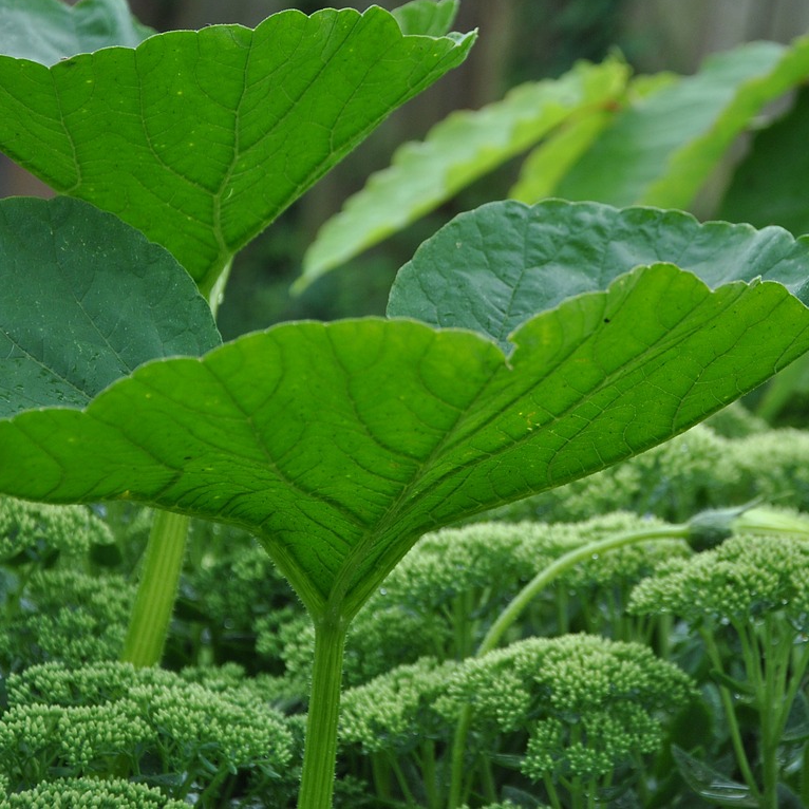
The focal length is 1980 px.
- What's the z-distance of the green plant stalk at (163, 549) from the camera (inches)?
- That's 21.8 in.
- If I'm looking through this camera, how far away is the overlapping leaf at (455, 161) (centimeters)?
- The camera is 95.5 cm from the overlapping leaf at (455, 161).
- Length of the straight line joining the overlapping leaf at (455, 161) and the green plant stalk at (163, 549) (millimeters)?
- Just about 435 mm.
